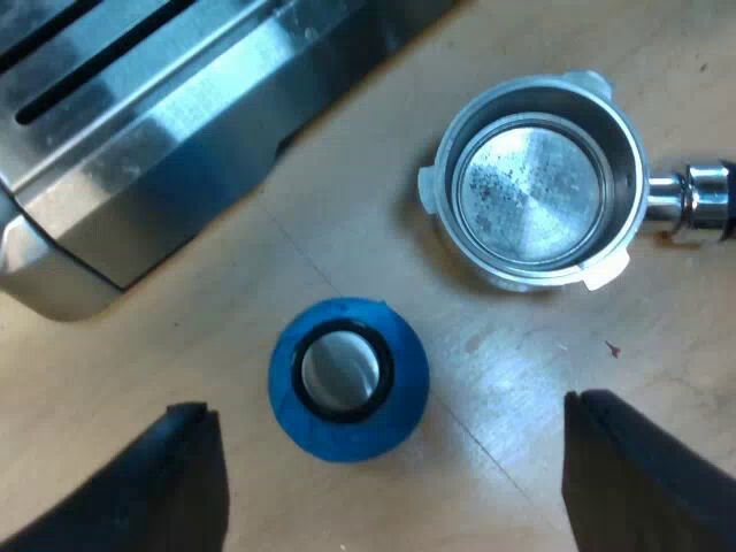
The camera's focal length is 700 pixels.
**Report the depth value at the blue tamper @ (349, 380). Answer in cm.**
15.7

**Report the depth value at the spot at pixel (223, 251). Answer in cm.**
23.2

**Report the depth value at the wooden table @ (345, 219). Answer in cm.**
23.5

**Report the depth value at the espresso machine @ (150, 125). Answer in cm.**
18.2

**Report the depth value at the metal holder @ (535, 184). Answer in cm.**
21.5

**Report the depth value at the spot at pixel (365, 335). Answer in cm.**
16.0

